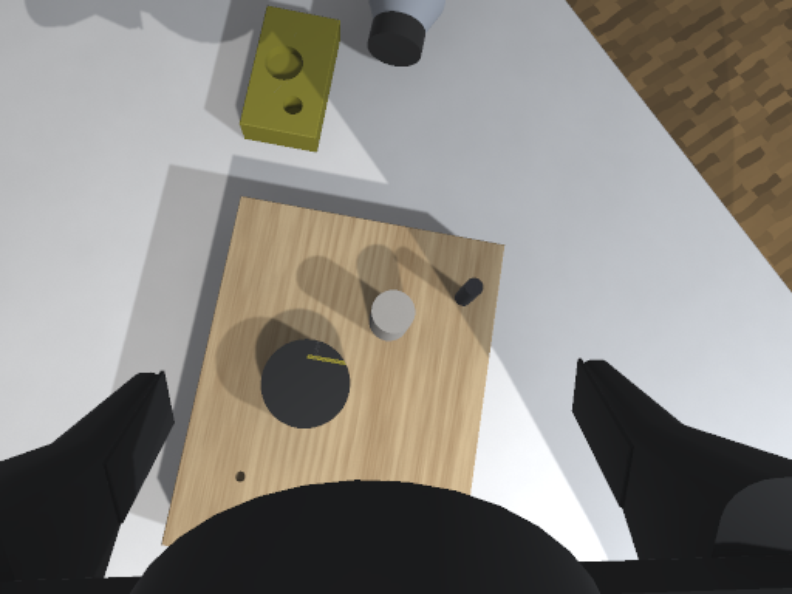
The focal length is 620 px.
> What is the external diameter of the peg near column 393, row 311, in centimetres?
~1.9 cm
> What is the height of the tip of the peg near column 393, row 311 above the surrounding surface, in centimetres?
~2.9 cm
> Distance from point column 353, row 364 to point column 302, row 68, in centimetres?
~16.3 cm
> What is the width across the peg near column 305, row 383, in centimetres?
~3.9 cm
